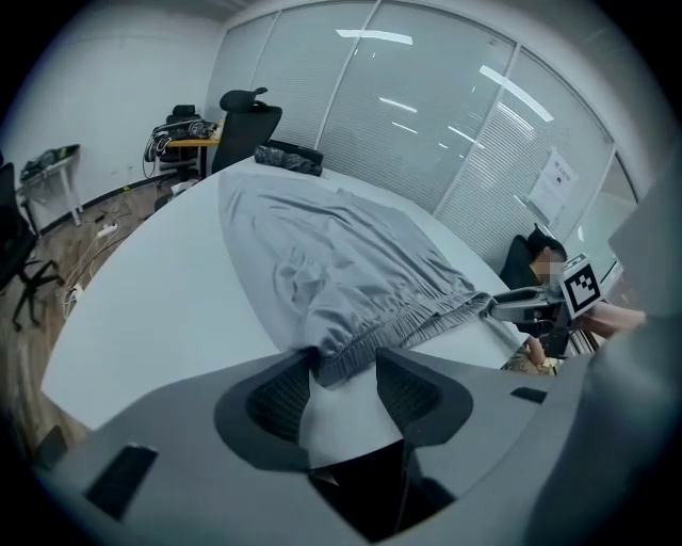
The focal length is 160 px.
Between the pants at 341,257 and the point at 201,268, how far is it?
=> Around 6.0in, point to point.
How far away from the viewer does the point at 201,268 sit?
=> It's about 4.9in away.
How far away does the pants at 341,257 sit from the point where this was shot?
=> Close to 7.9in.
